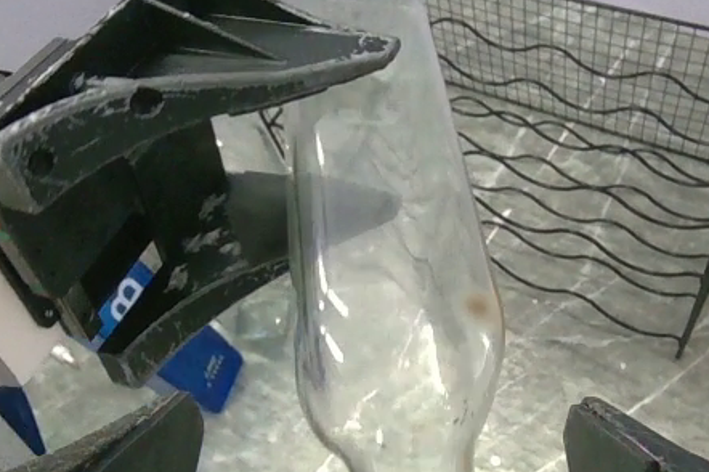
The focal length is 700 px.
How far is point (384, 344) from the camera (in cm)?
18.8
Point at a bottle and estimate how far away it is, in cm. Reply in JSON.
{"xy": [398, 342], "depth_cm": 18.8}
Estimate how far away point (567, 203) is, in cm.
64.9
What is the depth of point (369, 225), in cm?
20.4
